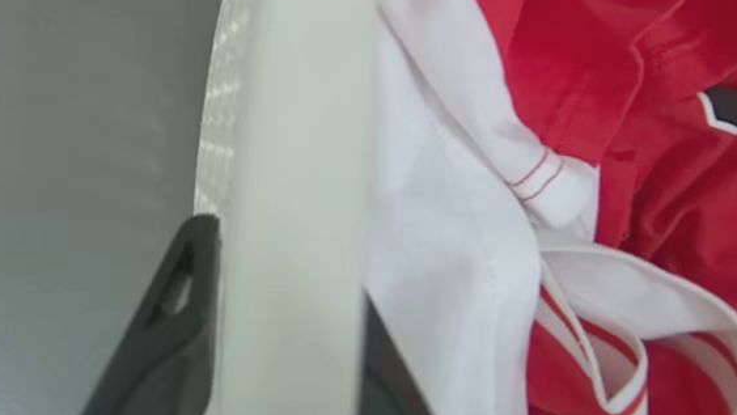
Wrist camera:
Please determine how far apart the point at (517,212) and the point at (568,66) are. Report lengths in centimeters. roughly 4.7 centimeters
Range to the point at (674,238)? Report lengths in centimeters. roughly 21.6 centimeters
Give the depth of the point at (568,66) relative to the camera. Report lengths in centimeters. roughly 17.0 centimeters
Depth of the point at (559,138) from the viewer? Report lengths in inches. roughly 6.6 inches
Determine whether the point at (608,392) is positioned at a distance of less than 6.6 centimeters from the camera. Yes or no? no
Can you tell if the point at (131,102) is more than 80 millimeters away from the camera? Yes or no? yes
